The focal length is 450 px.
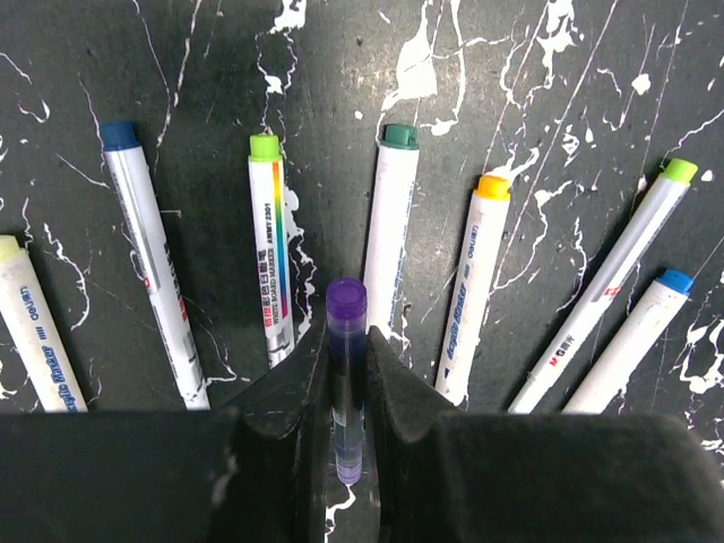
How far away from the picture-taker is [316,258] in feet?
0.533

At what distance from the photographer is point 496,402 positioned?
0.200 m

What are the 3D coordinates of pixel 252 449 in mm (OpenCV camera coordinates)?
(-8, 14, 35)

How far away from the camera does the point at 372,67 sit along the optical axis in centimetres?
14.0

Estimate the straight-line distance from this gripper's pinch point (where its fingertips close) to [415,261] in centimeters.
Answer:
3.9

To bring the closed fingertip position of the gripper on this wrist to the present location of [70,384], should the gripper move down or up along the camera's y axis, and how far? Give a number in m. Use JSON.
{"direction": "down", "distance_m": 0.022}

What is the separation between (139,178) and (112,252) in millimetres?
33

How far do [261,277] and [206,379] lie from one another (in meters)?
0.055

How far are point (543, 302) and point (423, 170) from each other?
0.251ft

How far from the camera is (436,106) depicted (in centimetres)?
14.6

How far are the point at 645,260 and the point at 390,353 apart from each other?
0.436ft

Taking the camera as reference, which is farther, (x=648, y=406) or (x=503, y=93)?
(x=648, y=406)

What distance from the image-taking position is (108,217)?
0.148 metres

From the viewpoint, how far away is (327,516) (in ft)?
0.230

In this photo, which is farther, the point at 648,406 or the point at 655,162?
the point at 648,406

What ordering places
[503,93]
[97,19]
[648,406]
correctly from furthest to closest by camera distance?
1. [648,406]
2. [503,93]
3. [97,19]

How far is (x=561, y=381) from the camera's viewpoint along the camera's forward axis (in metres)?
0.199

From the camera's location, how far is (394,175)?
0.470 ft

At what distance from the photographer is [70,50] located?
0.421ft

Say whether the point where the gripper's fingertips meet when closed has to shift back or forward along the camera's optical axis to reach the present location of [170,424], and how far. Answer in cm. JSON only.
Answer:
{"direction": "back", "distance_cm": 11.6}

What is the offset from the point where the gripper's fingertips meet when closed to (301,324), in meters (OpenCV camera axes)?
(-0.019, 0.000, 0.023)

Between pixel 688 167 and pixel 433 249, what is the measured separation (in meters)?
0.094

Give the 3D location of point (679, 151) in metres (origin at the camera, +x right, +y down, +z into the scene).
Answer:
(0.120, -0.046, 0.162)

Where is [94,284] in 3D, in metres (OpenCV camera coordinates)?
(-0.092, 0.004, 0.157)

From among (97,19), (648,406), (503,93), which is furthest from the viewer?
(648,406)

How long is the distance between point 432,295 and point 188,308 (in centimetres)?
9.3

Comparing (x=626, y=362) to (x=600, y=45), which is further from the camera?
(x=626, y=362)
